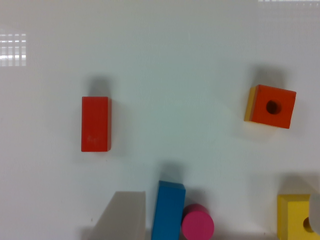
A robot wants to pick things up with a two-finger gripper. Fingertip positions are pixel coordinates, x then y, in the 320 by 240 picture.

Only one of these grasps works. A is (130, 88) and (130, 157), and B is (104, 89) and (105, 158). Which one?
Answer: B

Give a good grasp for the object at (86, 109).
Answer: [[76, 123], [120, 124]]

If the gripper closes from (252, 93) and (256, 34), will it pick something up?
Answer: No

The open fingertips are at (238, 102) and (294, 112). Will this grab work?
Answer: Yes

